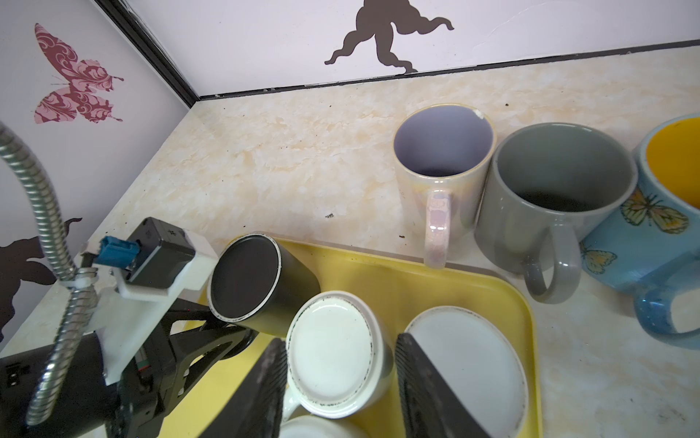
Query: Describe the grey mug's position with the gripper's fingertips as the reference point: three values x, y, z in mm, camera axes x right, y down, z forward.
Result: (198, -77, 122)
